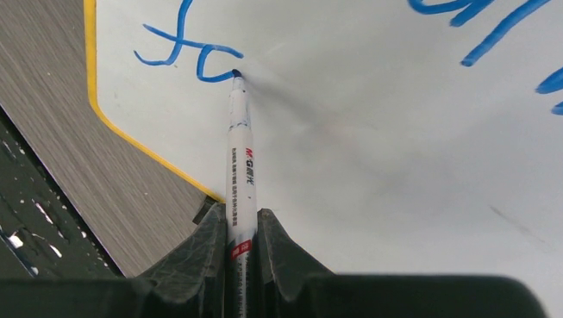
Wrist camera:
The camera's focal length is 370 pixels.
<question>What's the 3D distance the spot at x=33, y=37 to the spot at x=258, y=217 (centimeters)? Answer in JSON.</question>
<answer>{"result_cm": 24.6}</answer>
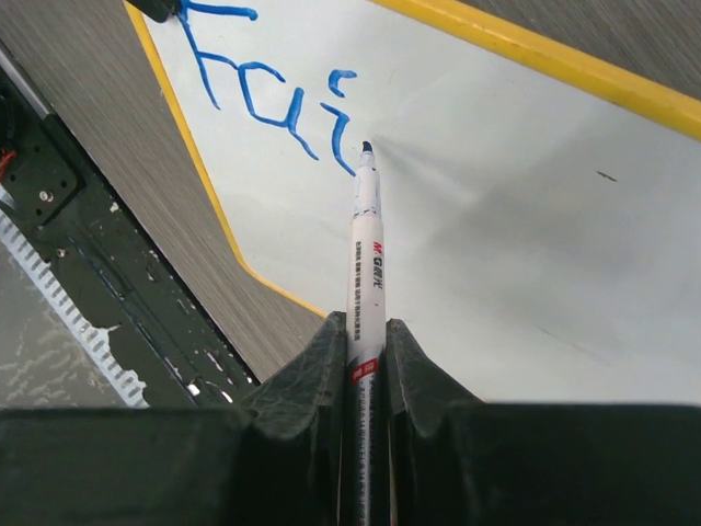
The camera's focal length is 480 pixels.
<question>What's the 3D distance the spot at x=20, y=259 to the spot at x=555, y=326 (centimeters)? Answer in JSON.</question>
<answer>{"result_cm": 49.0}</answer>
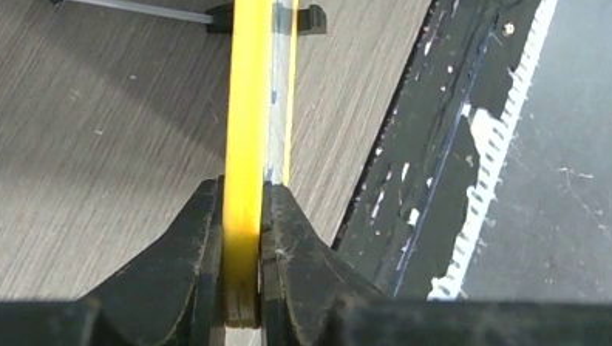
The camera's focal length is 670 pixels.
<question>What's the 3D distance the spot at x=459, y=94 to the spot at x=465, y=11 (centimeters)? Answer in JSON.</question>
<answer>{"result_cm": 6.5}</answer>
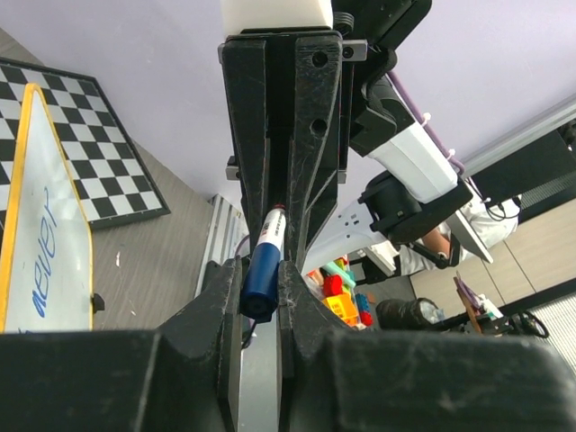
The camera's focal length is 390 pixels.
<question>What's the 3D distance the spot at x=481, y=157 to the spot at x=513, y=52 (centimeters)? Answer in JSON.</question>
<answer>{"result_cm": 22.1}</answer>
